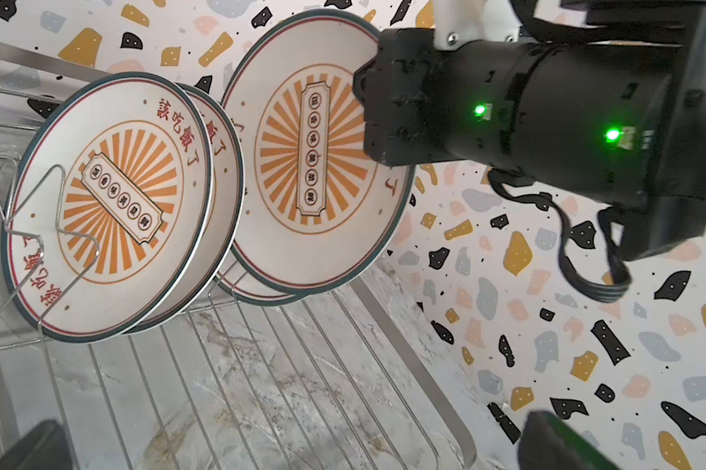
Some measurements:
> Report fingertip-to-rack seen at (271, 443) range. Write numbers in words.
Thirty-two centimetres
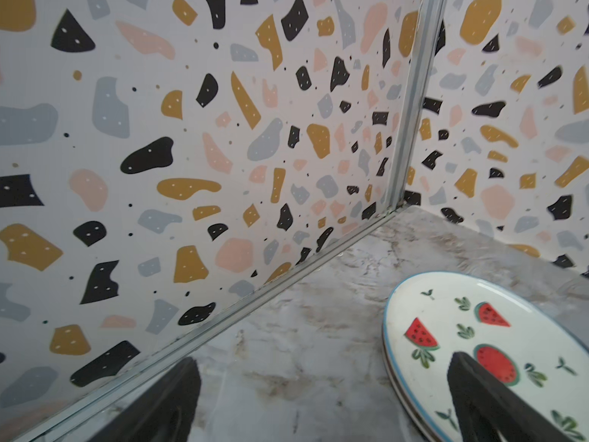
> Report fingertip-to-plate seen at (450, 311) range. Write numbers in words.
Twenty-four centimetres
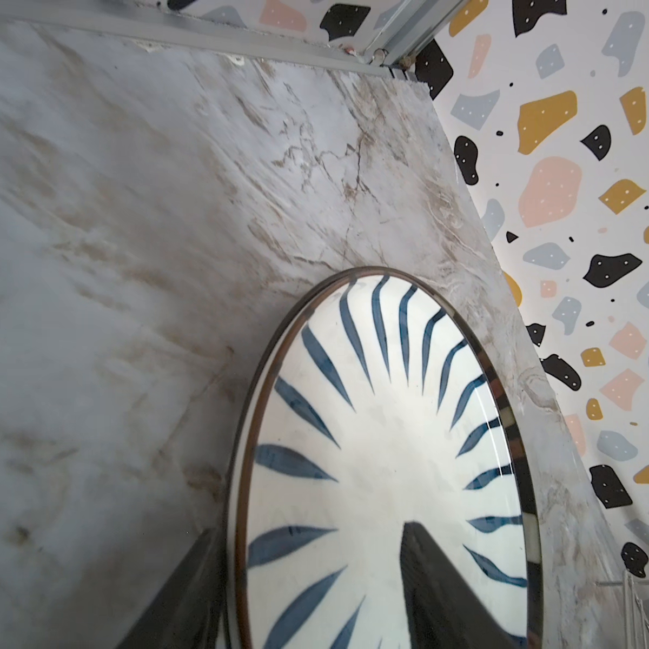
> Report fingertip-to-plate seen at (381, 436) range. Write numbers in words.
Eight centimetres
